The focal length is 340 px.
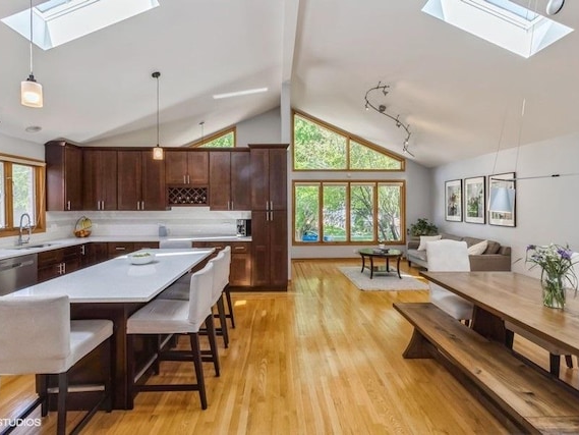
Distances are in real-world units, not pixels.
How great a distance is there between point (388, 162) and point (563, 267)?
672 cm

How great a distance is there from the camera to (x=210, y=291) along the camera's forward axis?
98.5 inches

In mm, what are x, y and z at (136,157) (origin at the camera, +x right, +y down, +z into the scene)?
(-2468, -970, 5380)

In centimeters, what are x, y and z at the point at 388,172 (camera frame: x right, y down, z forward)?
(246, -112, 855)

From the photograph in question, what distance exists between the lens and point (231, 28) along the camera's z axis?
3700mm

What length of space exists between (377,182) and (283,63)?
4.44 m

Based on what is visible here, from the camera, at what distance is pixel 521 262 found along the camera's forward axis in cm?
552

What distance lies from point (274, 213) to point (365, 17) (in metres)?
2.82

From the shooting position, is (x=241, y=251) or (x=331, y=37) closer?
(x=331, y=37)

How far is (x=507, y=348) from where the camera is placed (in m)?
2.33

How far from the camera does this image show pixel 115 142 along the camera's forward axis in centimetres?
578

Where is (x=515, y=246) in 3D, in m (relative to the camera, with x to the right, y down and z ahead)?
(3.67, 0.46, 5.63)

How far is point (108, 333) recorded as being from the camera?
2.09 meters

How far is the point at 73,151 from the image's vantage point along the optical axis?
506cm

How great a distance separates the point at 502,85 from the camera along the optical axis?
404 cm

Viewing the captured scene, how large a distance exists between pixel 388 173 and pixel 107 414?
7732 millimetres

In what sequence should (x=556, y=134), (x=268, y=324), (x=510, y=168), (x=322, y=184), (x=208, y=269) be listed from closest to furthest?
1. (x=208, y=269)
2. (x=268, y=324)
3. (x=556, y=134)
4. (x=510, y=168)
5. (x=322, y=184)

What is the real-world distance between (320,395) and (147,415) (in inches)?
45.9

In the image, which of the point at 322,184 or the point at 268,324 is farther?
the point at 322,184

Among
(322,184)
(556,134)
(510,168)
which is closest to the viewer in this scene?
(556,134)

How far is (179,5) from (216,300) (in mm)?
2680

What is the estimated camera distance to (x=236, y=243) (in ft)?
17.2

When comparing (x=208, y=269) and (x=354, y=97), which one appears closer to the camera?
(x=208, y=269)
